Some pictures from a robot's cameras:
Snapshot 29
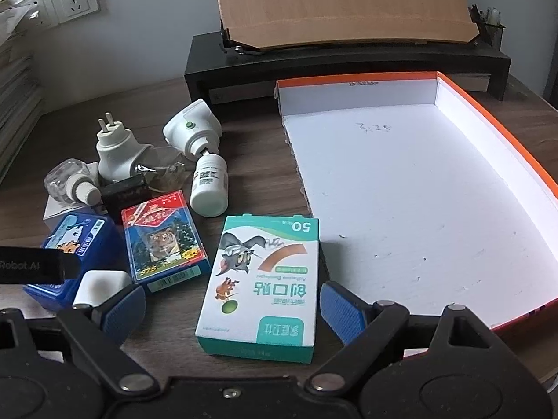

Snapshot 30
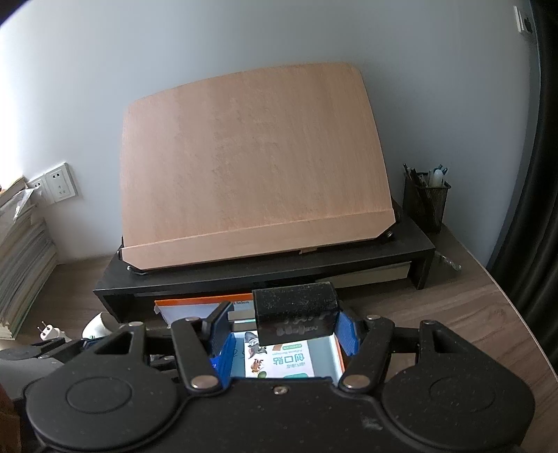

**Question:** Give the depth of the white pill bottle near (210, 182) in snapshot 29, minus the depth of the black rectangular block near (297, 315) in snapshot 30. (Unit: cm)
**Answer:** 16.5 cm

